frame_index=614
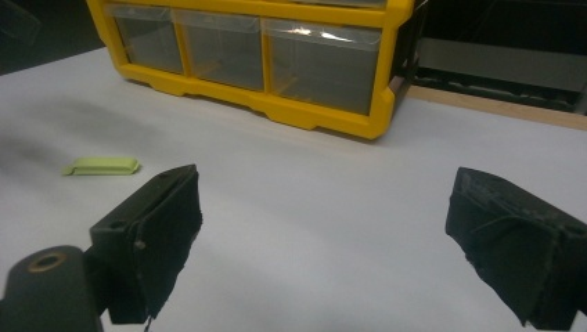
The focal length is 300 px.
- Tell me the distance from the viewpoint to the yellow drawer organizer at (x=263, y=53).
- Approximately 30.8 cm
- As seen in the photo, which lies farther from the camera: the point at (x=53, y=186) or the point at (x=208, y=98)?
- The point at (x=208, y=98)
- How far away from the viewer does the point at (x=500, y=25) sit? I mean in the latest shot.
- Approximately 151.1 cm
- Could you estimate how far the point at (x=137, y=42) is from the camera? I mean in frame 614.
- Approximately 39.9 cm
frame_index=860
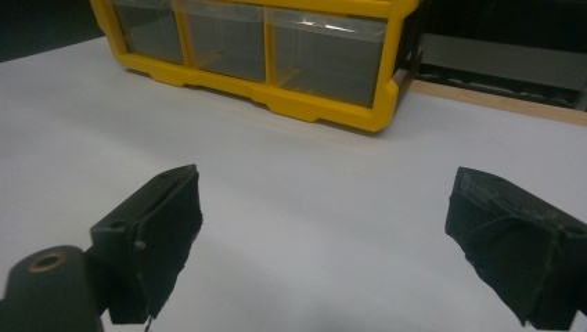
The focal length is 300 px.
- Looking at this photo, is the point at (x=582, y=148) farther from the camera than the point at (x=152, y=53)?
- No
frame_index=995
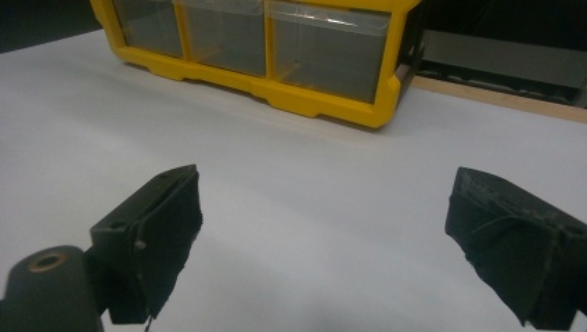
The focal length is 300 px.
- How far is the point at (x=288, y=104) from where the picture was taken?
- Approximately 31.9 cm
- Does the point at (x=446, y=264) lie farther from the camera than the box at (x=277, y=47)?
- No
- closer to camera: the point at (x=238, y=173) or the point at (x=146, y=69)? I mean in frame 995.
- The point at (x=238, y=173)
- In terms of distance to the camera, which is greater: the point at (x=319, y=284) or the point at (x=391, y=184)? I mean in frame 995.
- The point at (x=391, y=184)
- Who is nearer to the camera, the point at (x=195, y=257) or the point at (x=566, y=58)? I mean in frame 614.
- The point at (x=195, y=257)
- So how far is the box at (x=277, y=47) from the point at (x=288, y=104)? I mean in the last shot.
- Approximately 5.8 cm
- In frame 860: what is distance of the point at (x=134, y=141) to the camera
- Approximately 29.1 cm
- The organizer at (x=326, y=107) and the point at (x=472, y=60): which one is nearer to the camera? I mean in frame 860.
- The organizer at (x=326, y=107)
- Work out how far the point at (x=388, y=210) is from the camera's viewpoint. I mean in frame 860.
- Approximately 22.0 cm
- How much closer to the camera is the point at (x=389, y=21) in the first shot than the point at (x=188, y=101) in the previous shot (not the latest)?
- 12.7 cm
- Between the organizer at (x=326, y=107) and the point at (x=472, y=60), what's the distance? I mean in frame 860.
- Approximately 176.8 cm
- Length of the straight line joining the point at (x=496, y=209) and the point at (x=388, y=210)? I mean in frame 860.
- Approximately 14.9 cm
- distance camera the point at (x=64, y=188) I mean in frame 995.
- Approximately 22.8 cm
